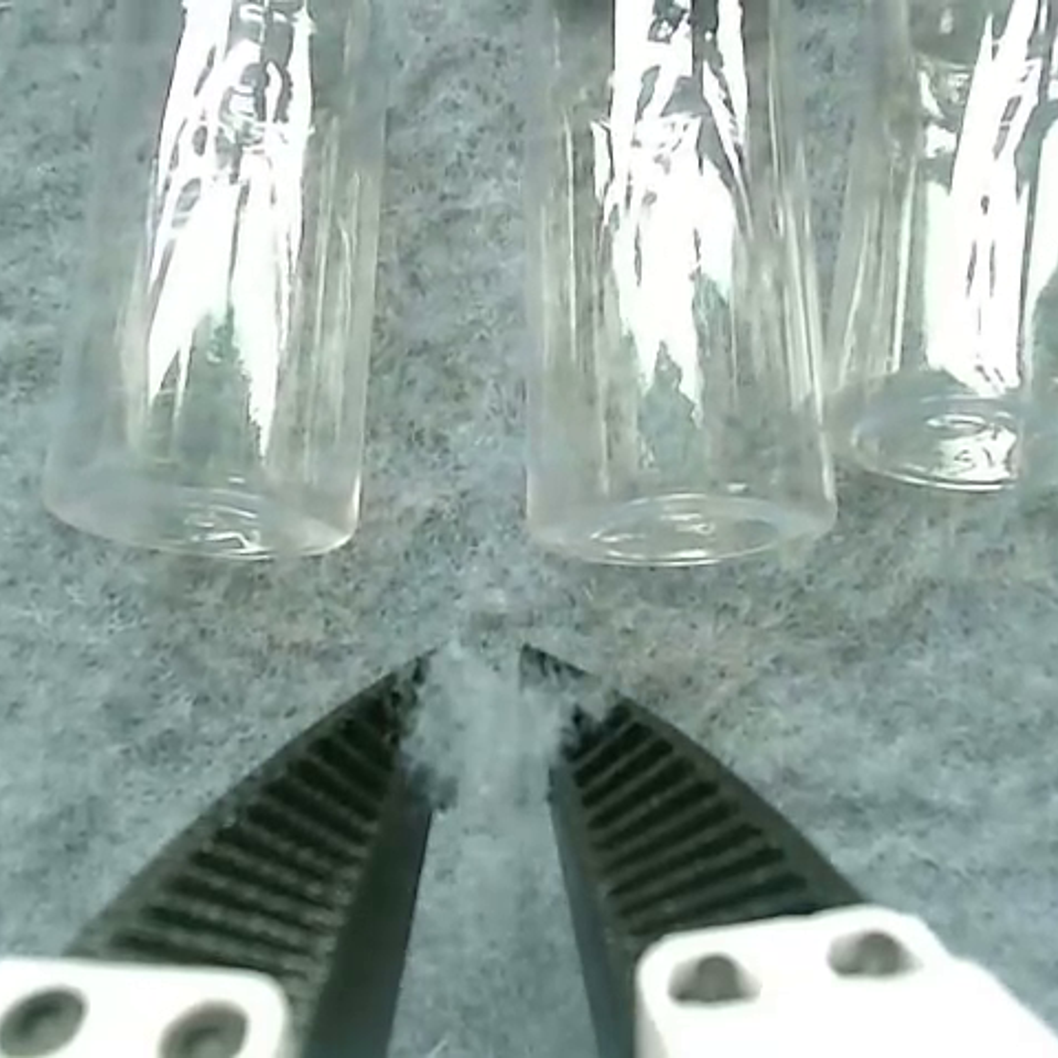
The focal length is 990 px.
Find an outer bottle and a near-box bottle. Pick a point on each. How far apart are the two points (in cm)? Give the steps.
Outer bottle: at (214, 287), depth ≈ 13.4 cm
Near-box bottle: at (986, 241), depth ≈ 14.3 cm
Difference in the image plane ≈ 10.8 cm
Depth difference = 14.3 - 13.4 = 0.9 cm
Distance = sqrt(difference in the image plane^2 + depth difference^2) = sqrt(10.8^2 + 0.9^2) = 10.8 cm
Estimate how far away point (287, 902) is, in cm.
8.9
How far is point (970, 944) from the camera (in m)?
0.14
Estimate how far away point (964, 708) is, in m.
0.15
